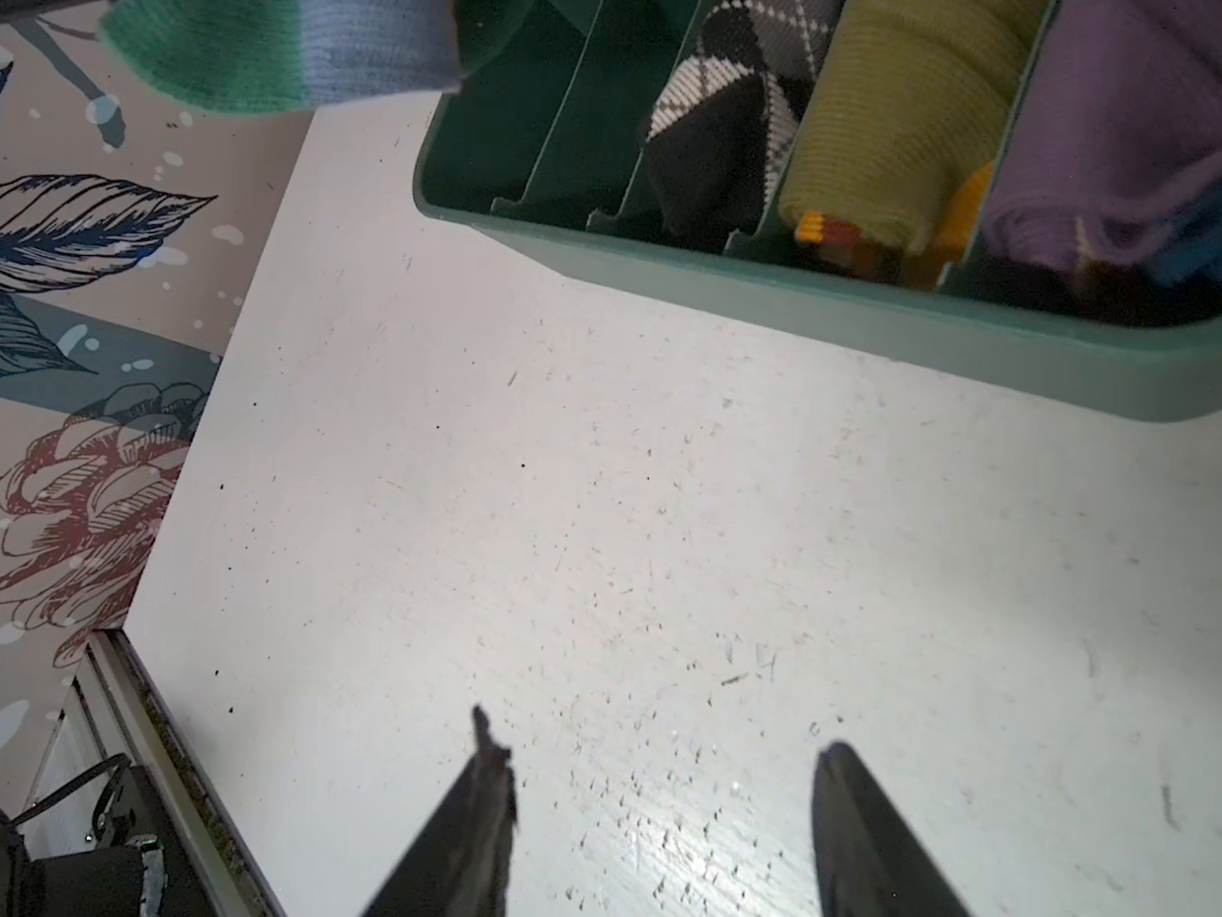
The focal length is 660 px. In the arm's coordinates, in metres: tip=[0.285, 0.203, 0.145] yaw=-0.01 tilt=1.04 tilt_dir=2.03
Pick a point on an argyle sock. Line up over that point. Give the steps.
Argyle sock: at (743, 70)
Where the gripper would land: (932, 738)
Gap right in the image ≈ -0.002 m
Gap up in the image ≈ 0.171 m
Image right, in the arm's axes = (cos(yaw), sin(yaw)) = (cos(-0.01), sin(-0.01)) = (1.000, -0.010)
Image up, in the arm's axes = (-sin(yaw), cos(yaw)) = (0.010, 1.000)
Move = gap right × image right + gap up × image up = -0.002 × (1.000, -0.010) + 0.171 × (0.010, 1.000) = (0.000, 0.171) m
New position = tip + move = (0.285, 0.203) + (0.000, 0.171) = (0.285, 0.374) m
Distance to move = √(0.000² + 0.171²) = 0.171 m
Lined up to begin with (within 0.02 m)? 0.171 ≥ 0.02, so no
